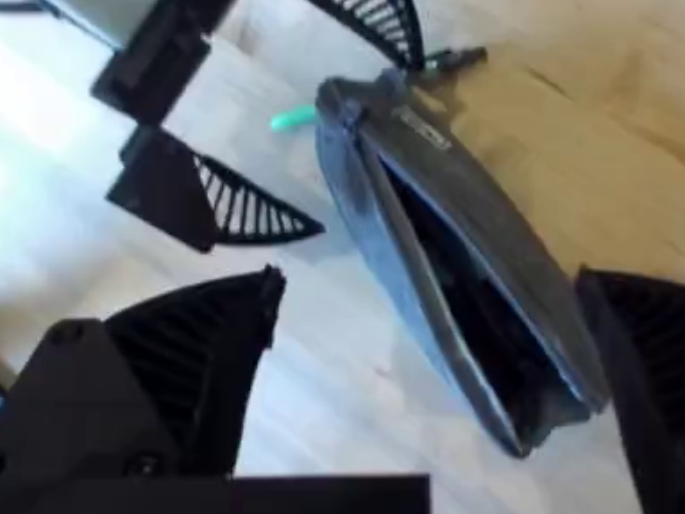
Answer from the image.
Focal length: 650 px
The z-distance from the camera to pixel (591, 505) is 37 centimetres.
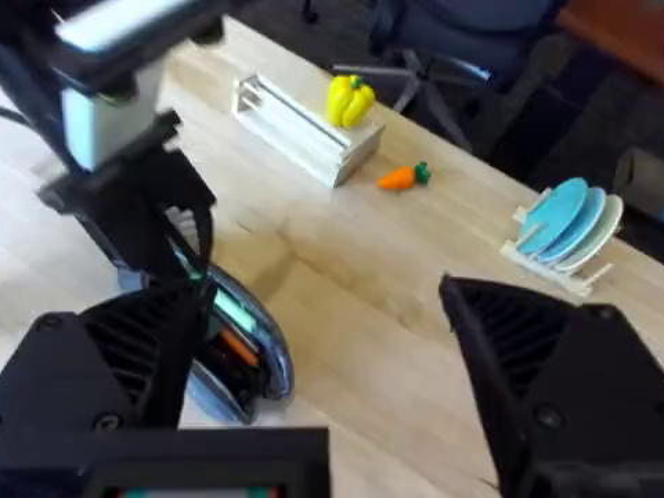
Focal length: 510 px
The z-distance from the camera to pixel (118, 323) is 15 centimetres.
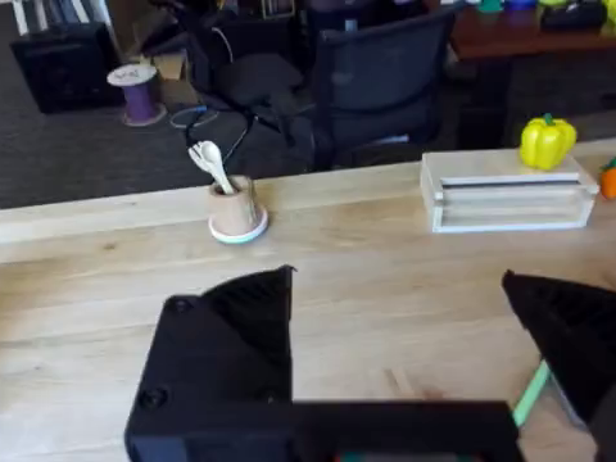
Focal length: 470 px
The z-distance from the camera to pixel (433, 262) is 54 centimetres.
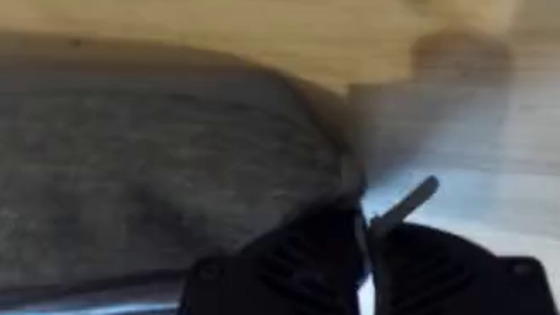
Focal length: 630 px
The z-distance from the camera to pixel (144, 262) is 20 centimetres.
